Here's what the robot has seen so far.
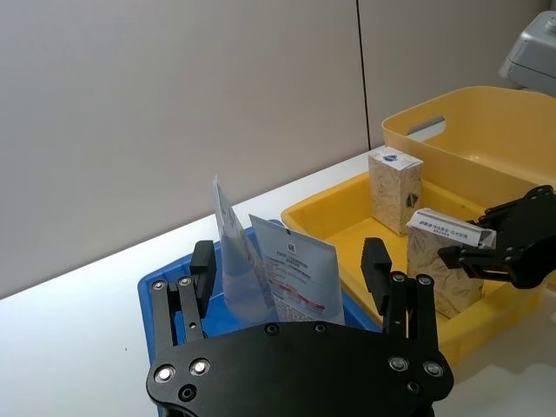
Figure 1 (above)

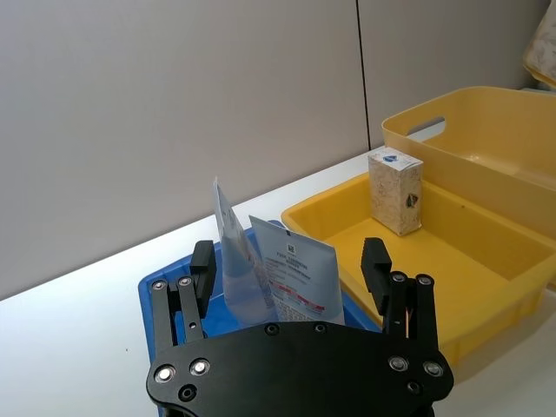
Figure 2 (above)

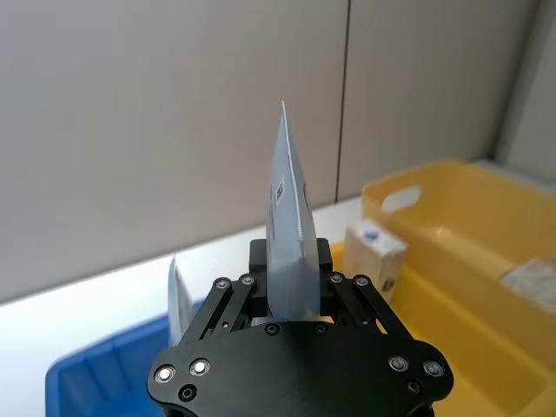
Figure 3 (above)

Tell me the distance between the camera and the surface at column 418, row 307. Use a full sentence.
The surface at column 418, row 307 has a depth from the camera of 0.388 m.

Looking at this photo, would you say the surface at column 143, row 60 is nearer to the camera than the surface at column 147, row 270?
yes

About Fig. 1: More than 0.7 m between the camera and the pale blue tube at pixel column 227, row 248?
no

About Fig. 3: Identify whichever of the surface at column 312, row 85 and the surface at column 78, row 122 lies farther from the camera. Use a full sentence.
Comparing how far the surface at column 312, row 85 and the surface at column 78, row 122 are from the camera, the farther is the surface at column 312, row 85.

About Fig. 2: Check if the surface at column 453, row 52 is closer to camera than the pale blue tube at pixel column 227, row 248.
no

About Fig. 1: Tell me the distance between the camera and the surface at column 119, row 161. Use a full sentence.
The surface at column 119, row 161 sits 0.484 m from the camera.

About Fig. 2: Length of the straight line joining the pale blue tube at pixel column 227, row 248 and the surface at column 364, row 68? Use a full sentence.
Going straight from the pale blue tube at pixel column 227, row 248 to the surface at column 364, row 68 covers 0.479 m.

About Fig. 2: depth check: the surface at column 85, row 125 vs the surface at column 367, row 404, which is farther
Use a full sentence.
From the camera's viewpoint, the farther of the surface at column 85, row 125 and the surface at column 367, row 404 is the surface at column 85, row 125.

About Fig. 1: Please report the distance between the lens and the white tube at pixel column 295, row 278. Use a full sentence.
The camera sees the white tube at pixel column 295, row 278 at a depth of 0.235 m.

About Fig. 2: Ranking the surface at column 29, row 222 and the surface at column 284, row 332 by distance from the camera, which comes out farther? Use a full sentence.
Of the pair the surface at column 29, row 222 and the surface at column 284, row 332, the one farther out is the surface at column 29, row 222.

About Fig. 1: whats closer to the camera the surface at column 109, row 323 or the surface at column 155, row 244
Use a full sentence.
Of the surface at column 109, row 323 and the surface at column 155, row 244, the camera is closer to the surface at column 109, row 323.

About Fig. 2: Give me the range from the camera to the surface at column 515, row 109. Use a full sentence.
The range from the camera to the surface at column 515, row 109 is 0.494 m.

